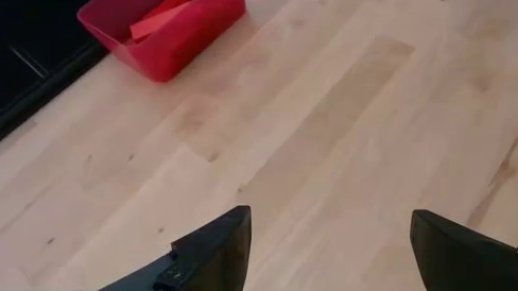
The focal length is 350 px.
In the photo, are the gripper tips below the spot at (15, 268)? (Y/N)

N.

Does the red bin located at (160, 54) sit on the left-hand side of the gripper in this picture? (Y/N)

Y.

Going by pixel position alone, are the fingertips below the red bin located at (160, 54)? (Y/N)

Y.

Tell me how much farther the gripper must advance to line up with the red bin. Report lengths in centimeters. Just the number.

32.3

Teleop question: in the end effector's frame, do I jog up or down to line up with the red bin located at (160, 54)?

up

